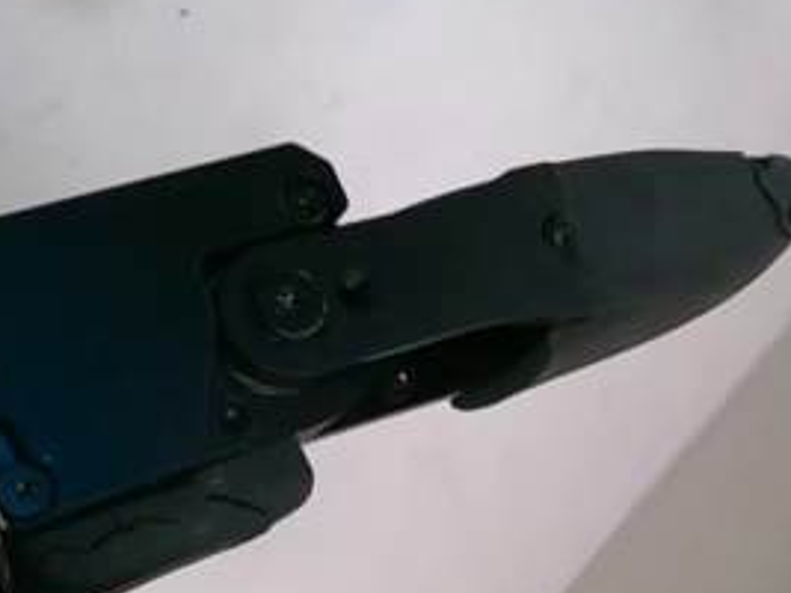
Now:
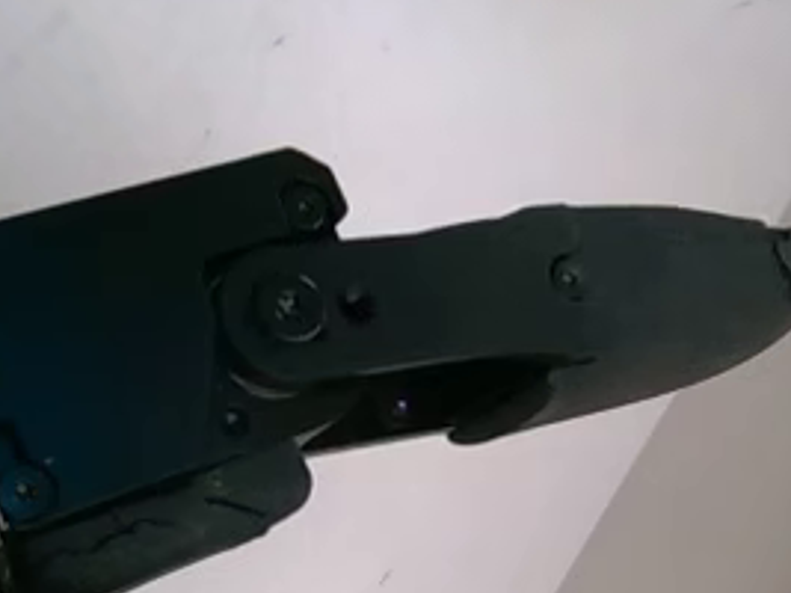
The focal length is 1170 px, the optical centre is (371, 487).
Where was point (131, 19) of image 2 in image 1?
[121, 116]
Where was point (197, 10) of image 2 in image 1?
[186, 115]
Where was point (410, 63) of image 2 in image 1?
[394, 187]
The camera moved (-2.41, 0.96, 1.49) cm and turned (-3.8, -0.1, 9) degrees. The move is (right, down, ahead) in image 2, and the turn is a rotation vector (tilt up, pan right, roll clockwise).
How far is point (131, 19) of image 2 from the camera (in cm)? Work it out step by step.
In image 1: (121, 116)
Lens distortion: small
Corrected for the turn = (121, 116) rotated by (3.8, 0.1, -9) degrees = (55, 74)
Disparity in x = 55 - 131 = -76 px
Pixels from centre = 55 - 371 = -316 px
Depth = (focal length * move right - pixels from centre * move ahead) / disparity = (1170 * (-2.41) - (-316) * 1.49) / (-76) = (-2819.7 - (-470.84)) / (-76) = -2348.86 / (-76) = 30.9 cm
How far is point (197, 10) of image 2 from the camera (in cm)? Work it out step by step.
In image 1: (186, 115)
Lens distortion: small
Corrected for the turn = (186, 115) rotated by (3.8, 0.1, -9) degrees = (121, 63)
Disparity in x = 121 - 197 = -76 px
Pixels from centre = 121 - 371 = -250 px
Depth = (focal length * move right - pixels from centre * move ahead) / disparity = (1170 * (-2.41) - (-250) * 1.49) / (-76) = (-2819.7 - (-372.5)) / (-76) = -2447.2 / (-76) = 32.2 cm
